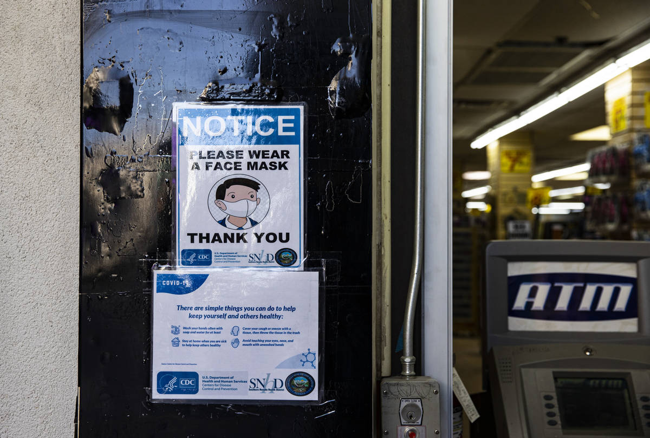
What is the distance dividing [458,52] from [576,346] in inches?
221

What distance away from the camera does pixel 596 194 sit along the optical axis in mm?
6586

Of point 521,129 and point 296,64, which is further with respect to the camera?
point 521,129

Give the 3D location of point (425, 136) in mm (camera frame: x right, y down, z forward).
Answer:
(240, -197, 1301)

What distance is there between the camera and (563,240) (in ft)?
5.39

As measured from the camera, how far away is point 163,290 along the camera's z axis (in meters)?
1.25

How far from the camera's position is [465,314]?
7727 millimetres

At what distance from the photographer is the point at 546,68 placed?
7242 millimetres

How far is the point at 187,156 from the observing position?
4.15ft

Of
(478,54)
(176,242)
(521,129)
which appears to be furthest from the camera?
(521,129)

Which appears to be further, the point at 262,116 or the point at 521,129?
the point at 521,129

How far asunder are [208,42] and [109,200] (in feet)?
1.42

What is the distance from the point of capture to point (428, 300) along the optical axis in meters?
1.32

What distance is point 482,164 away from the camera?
54.6 ft

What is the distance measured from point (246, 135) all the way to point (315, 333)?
0.48 meters

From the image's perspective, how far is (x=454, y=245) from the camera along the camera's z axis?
763cm

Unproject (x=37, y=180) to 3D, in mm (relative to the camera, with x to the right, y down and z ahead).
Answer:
(-707, -95, 1341)

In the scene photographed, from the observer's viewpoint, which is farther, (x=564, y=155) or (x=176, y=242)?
(x=564, y=155)

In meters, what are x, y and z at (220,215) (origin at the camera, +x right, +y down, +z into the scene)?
(-0.24, -0.01, 1.25)

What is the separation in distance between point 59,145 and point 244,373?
0.72 metres

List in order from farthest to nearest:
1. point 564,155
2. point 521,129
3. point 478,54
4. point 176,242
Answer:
point 564,155 > point 521,129 > point 478,54 > point 176,242

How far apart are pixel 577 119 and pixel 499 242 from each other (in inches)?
376

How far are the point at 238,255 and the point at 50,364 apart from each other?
0.55 metres
